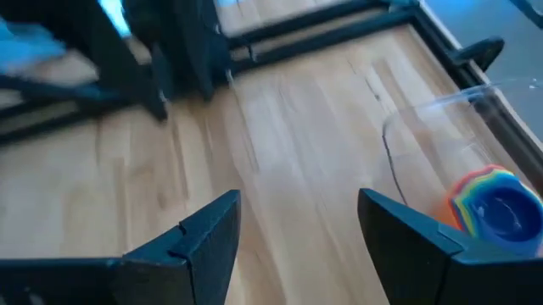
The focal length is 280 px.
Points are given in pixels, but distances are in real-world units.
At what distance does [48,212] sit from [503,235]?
54.0 cm

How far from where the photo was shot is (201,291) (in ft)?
0.210

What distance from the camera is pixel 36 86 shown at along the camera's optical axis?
1.214 ft

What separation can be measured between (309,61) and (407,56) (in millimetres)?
154

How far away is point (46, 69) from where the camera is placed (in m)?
0.507

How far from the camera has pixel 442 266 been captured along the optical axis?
0.197ft

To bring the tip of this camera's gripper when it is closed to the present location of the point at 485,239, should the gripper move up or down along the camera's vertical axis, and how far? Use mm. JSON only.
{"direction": "down", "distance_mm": 58}

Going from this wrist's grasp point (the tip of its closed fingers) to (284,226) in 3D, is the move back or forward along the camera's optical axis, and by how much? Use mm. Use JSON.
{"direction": "forward", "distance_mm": 228}

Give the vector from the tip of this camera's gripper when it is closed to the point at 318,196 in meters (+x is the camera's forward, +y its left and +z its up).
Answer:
(0.240, -0.043, -0.037)

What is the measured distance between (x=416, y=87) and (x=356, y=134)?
12.0cm

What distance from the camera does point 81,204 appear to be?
0.380m

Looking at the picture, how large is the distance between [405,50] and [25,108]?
24.83 inches

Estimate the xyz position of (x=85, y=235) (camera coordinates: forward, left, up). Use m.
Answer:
(0.359, 0.253, -0.110)

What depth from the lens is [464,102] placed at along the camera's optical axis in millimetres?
383

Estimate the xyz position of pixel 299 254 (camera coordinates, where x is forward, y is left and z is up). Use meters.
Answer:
(0.322, -0.026, -0.119)

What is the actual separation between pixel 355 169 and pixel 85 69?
0.502m

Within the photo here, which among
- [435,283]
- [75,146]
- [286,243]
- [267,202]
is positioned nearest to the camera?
[435,283]

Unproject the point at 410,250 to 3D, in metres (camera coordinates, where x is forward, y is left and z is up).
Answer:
(0.072, -0.035, -0.026)

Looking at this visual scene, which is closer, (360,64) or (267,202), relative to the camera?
(267,202)

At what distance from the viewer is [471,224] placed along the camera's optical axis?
0.251 meters

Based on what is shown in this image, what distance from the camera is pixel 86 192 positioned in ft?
1.269

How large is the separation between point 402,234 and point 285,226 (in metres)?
0.272

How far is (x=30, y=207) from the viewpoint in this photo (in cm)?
38.8

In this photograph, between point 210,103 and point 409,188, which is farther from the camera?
point 210,103

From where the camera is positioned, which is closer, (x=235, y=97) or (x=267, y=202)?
(x=267, y=202)

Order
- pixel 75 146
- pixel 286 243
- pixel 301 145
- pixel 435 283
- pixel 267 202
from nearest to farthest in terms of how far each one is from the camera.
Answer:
pixel 435 283 → pixel 286 243 → pixel 267 202 → pixel 301 145 → pixel 75 146

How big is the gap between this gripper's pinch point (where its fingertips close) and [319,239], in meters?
0.237
